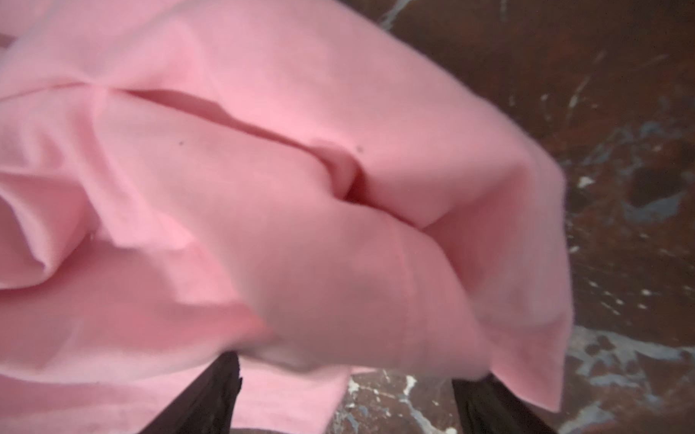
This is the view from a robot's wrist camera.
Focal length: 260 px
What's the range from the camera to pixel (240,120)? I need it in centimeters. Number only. 7.7
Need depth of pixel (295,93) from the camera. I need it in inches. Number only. 2.8
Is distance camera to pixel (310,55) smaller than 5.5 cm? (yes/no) no
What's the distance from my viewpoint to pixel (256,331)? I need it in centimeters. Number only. 9.1
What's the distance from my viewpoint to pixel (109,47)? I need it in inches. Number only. 3.3
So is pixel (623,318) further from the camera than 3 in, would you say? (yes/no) yes
